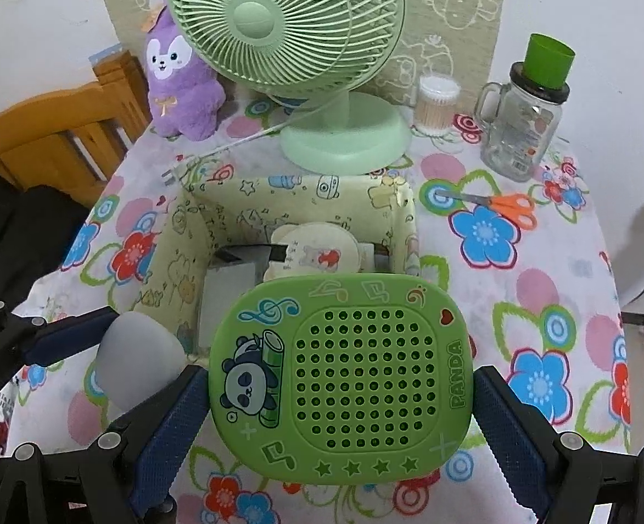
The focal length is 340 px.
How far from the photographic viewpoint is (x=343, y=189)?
0.856 ft

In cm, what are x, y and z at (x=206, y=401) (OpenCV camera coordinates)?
(-4.1, 4.8, 10.5)

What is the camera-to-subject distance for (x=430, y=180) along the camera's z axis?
1.255 ft

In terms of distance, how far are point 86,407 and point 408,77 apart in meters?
0.591

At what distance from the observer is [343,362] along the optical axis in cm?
10.8

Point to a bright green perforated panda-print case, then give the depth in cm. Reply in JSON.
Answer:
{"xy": [344, 376], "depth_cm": 10.5}

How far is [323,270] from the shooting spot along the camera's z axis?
26.1cm

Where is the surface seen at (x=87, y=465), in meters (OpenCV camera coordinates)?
(-0.058, 0.048, 0.056)

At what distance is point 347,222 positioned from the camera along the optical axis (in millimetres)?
290

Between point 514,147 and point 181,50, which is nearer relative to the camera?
point 514,147

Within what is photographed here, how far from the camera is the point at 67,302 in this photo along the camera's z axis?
341 millimetres

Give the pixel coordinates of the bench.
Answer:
(42,114)

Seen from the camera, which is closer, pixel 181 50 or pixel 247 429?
pixel 247 429

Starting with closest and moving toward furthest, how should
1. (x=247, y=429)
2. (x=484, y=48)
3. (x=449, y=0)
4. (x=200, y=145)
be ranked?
(x=247, y=429) < (x=449, y=0) < (x=484, y=48) < (x=200, y=145)

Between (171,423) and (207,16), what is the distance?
0.285 metres

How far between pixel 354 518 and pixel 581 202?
455 millimetres

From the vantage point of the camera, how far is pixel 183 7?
0.218 m

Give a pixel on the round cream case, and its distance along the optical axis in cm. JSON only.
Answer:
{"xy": [317, 252], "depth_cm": 27.1}

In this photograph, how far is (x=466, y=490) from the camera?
0.692 ft

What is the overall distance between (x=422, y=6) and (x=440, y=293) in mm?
418
